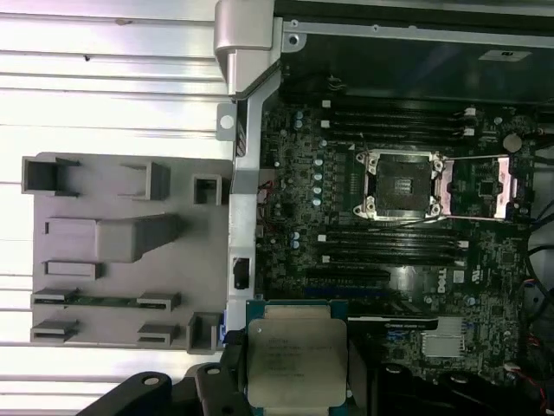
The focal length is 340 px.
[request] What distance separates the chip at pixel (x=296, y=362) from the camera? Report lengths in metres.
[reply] 0.142 m.
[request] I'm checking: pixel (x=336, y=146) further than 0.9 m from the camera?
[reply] No.
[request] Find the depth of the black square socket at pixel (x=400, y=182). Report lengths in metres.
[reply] 0.362 m.
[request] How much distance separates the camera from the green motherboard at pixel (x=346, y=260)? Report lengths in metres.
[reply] 0.365 m.
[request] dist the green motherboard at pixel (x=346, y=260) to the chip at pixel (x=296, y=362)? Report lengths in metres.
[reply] 0.233 m.
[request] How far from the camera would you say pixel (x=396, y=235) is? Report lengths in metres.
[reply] 0.365 m.
